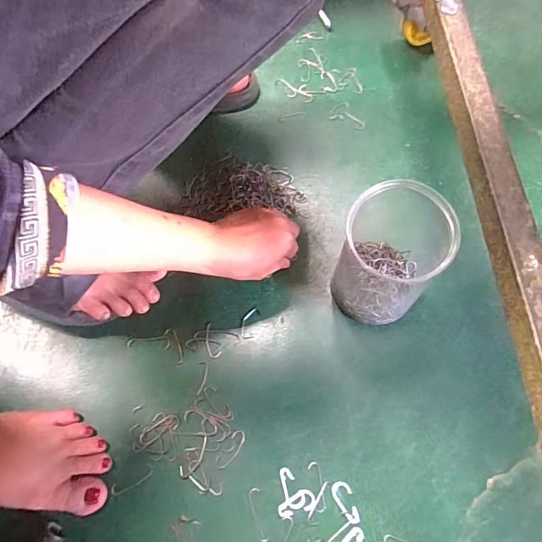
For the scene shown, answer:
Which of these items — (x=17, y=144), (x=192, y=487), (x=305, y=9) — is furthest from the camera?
(x=192, y=487)

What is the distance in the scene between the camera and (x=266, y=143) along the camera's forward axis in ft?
1.952

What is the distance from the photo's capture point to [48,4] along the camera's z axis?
28.4cm

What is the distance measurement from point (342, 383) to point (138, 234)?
0.260 meters

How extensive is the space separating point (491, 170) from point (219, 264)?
0.259m

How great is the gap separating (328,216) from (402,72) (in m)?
0.306

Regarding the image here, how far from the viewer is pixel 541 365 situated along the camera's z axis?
0.295 m

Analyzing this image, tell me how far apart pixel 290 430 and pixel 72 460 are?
214mm

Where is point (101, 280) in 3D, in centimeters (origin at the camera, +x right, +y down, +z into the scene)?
(-18.0, 1.0, 44.3)

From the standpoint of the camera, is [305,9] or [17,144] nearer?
[305,9]

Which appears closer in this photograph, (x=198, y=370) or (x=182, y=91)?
(x=182, y=91)

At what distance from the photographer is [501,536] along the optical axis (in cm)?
38.6

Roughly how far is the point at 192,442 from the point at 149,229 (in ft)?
0.717

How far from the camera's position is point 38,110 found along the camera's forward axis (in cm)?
34.2

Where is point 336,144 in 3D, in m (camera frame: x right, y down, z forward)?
(0.093, -0.181, 0.595)

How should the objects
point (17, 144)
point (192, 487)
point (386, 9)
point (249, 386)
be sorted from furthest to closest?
point (386, 9) → point (249, 386) → point (192, 487) → point (17, 144)

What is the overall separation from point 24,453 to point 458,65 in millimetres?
574

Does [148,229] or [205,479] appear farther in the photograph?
[205,479]

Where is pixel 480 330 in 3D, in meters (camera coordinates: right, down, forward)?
(0.238, 0.067, 0.474)

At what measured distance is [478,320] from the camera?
479 mm

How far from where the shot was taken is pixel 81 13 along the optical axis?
289 mm

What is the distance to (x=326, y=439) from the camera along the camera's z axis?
42.4 centimetres

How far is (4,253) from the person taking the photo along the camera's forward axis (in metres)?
0.289
